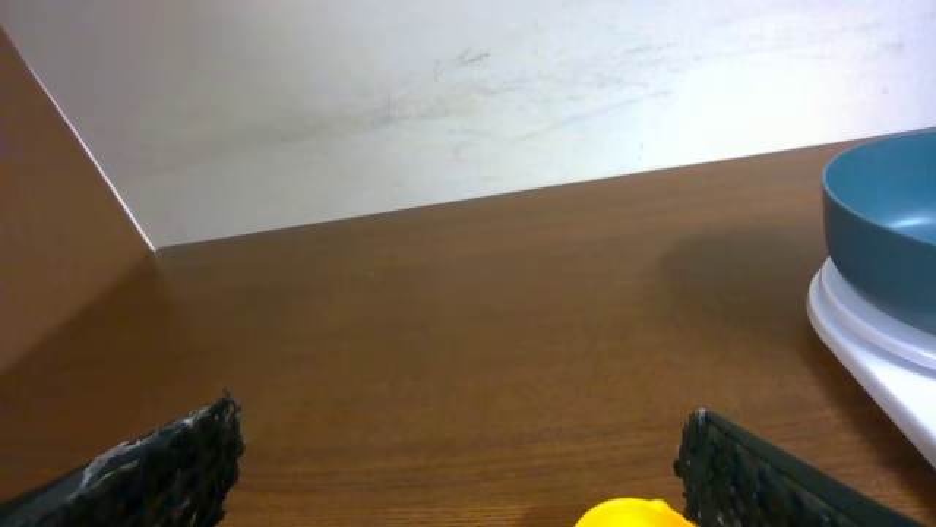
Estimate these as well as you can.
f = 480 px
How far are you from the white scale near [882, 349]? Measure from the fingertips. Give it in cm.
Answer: Approximately 28.9 cm.
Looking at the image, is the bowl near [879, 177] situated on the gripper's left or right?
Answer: It's right for the bowl near [879, 177].
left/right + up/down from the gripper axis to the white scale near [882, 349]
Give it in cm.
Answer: It's 23.3 cm right and 8.7 cm down in the gripper's frame.
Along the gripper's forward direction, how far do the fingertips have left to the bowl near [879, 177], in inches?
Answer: Roughly 9.3 in ahead of the tips.
